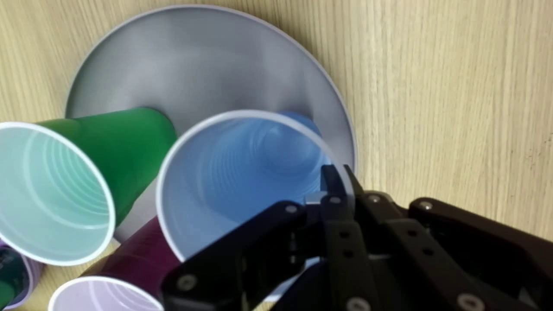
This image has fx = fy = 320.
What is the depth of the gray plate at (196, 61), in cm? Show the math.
Actual span ≈ 20.7 cm
Edges: (90, 52), (340, 97)
Span in the image = √((340 − 90)² + (97 − 52)²) = 254 px
Depth = focal length × actual span ÷ span in the image = 320 × 20.7 ÷ 254 = 26.1 cm
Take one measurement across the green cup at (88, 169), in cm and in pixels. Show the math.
Actual span ≈ 9.0 cm
Edges: (88, 116), (88, 260)
Span in the image = 260 − 116 = 144 px
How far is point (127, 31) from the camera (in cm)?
25.2
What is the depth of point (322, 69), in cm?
24.1
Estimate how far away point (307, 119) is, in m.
0.268
